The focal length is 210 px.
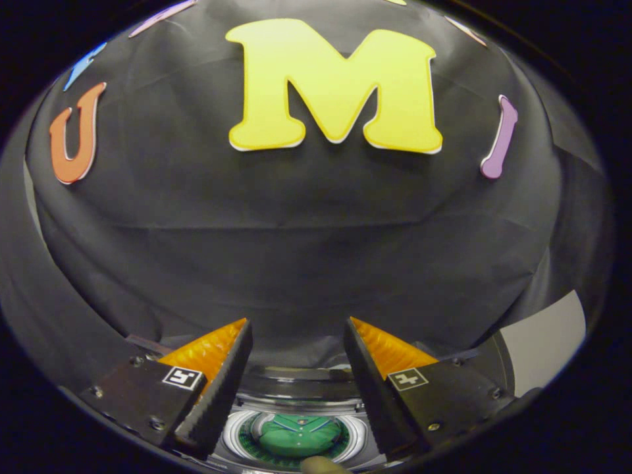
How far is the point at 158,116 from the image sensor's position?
8.77 inches

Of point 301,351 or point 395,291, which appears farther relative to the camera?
point 301,351

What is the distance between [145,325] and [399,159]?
3.596 ft

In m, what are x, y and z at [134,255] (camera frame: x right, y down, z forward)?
(-0.467, 0.055, 0.396)

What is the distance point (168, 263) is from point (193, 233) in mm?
143

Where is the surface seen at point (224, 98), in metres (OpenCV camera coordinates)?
(-0.135, -0.246, 0.233)

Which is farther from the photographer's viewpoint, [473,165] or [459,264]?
[459,264]

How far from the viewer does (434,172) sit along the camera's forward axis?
34.7 cm

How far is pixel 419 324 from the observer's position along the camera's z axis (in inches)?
27.62

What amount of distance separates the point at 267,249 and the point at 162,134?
13.00 inches

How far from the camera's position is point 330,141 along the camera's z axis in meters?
0.294

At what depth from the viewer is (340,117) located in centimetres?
27.0

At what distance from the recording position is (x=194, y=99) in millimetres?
222

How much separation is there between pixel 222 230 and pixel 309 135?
0.252m

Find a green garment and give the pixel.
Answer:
(299, 436)

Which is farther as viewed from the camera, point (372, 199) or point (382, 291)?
point (382, 291)

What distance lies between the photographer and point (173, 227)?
0.364 metres

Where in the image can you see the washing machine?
(297, 395)

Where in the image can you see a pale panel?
(543, 349)

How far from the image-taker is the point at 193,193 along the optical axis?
32.7 cm
